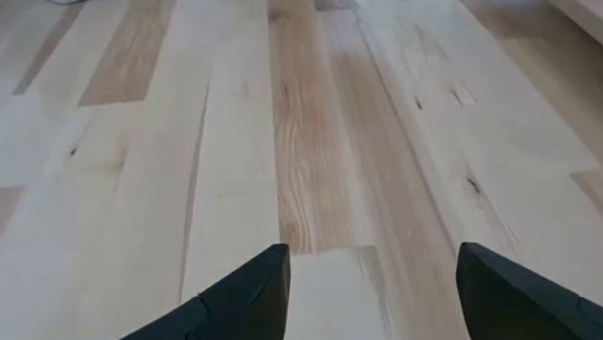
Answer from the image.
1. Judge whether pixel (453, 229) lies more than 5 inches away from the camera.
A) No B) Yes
B
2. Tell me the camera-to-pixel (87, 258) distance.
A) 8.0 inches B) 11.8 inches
A
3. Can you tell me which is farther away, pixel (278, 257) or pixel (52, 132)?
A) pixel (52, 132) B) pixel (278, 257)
A
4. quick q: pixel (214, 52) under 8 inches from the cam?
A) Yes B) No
B
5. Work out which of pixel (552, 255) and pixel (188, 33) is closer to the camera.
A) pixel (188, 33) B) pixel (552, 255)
B
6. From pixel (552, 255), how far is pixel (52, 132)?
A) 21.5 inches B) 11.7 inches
B
